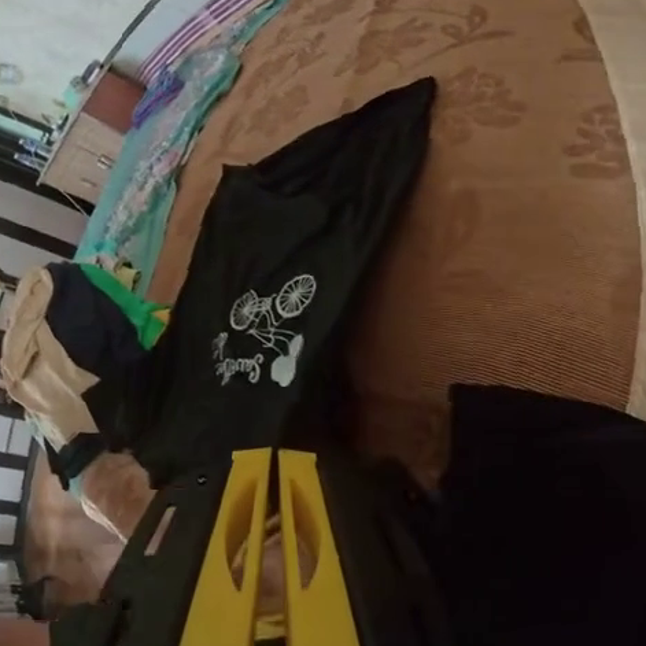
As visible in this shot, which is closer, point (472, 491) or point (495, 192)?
point (472, 491)

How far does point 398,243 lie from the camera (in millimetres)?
639

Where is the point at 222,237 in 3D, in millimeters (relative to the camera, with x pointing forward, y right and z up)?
(1042, -256, 235)

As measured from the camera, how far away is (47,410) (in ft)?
3.244

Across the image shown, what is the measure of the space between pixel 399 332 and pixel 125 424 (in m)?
0.767

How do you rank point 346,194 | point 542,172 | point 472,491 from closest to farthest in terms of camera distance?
point 472,491
point 542,172
point 346,194

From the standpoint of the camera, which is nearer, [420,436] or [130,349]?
[420,436]

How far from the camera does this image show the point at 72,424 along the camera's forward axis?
38.34 inches

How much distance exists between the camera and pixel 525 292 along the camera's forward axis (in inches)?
18.26

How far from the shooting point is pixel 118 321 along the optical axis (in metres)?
1.119

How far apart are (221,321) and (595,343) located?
2.383 ft

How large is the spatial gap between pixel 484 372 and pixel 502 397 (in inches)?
1.65

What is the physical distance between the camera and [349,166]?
797 mm

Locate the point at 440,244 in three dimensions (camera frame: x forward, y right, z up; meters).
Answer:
(0.582, 0.172, 0.120)

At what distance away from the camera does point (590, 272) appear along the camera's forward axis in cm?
42.2

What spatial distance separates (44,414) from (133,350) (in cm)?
38.3

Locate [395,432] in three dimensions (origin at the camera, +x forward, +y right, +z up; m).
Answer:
(0.515, 0.101, -0.143)

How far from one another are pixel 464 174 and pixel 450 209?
0.235 ft

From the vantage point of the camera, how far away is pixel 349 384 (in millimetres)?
596

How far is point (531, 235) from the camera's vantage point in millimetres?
494

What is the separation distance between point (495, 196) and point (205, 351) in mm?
665

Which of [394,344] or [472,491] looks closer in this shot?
[472,491]

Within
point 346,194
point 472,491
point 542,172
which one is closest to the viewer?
point 472,491
